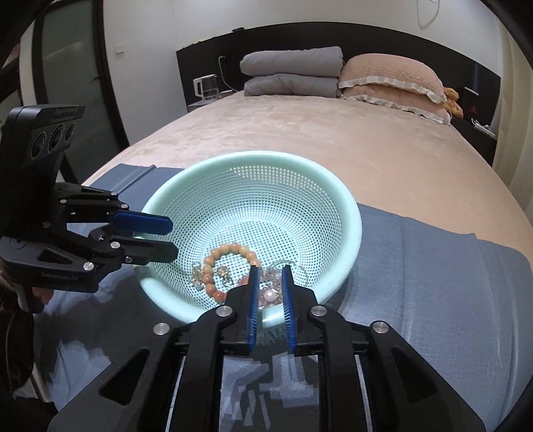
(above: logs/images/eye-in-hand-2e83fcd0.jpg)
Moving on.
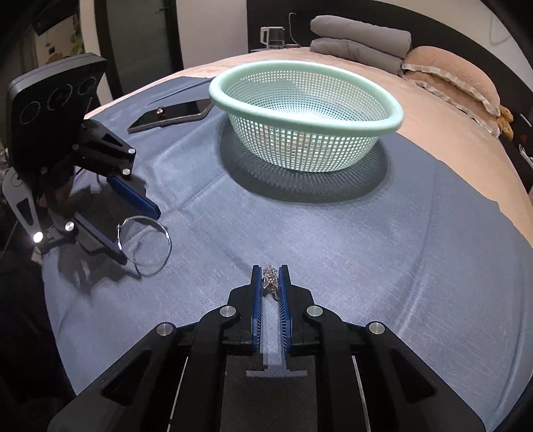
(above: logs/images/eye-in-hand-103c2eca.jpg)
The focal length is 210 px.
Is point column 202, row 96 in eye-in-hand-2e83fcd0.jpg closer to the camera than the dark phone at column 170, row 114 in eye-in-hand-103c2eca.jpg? no
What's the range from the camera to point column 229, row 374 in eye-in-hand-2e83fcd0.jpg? 0.141 m
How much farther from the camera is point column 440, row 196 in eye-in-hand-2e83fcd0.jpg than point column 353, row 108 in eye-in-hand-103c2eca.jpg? 0.045 m
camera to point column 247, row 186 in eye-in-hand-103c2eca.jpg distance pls 0.189 m
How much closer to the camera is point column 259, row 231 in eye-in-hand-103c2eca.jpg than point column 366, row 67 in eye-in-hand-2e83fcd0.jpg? 0.640 m
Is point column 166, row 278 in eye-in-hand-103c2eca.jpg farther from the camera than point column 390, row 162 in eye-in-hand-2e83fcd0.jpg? no
